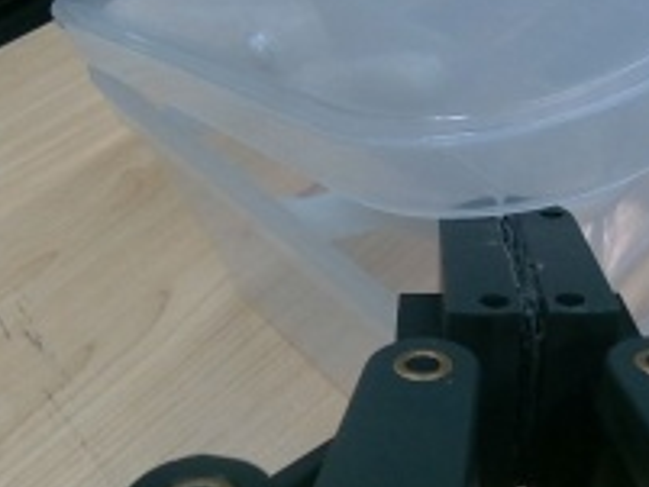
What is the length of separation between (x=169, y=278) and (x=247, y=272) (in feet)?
0.137

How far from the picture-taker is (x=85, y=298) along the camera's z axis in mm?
296

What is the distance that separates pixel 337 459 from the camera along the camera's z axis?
0.063m

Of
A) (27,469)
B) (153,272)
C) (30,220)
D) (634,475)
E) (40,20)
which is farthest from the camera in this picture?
(40,20)

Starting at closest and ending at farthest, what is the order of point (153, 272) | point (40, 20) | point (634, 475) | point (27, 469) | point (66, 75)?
1. point (634, 475)
2. point (27, 469)
3. point (153, 272)
4. point (66, 75)
5. point (40, 20)

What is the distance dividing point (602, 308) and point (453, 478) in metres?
0.034

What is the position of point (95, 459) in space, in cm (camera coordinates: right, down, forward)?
(-7.4, 7.2, 24.5)

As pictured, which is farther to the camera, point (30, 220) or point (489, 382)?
point (30, 220)

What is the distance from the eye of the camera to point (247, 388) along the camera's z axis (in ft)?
0.813

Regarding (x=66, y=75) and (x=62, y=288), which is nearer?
(x=62, y=288)

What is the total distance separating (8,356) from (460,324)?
0.800 feet

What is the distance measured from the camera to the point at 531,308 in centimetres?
8.8

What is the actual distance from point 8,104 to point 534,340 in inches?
15.05

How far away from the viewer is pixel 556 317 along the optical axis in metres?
0.081

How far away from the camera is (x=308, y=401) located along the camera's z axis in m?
0.238

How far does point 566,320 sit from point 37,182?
0.319 metres

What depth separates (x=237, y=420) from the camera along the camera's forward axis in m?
0.240

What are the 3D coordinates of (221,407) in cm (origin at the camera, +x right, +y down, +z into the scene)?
(-3.4, 5.6, 24.5)

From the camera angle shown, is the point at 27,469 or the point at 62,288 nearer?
the point at 27,469

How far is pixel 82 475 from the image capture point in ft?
0.793

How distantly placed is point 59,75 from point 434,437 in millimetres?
397

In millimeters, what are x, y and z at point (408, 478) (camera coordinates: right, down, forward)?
(7, 20, 59)

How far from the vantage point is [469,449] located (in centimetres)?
6.3
